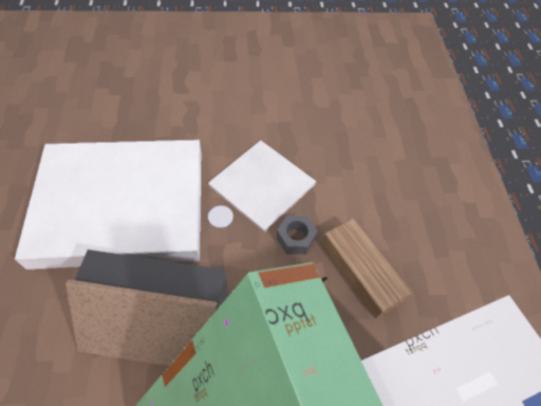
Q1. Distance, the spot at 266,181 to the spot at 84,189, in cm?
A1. approximately 17.4 centimeters

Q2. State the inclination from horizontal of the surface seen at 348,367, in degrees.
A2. approximately 27 deg

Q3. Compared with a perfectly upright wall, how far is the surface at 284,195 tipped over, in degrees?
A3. approximately 90 deg

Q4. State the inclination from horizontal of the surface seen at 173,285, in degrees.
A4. approximately 0 deg

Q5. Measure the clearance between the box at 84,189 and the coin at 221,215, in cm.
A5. approximately 0.8 centimeters

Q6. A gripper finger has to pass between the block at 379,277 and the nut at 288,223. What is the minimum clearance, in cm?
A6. approximately 0.7 centimeters

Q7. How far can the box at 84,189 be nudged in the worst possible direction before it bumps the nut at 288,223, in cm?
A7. approximately 7.2 centimeters

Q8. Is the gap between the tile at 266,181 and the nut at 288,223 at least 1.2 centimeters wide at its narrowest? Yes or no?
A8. no

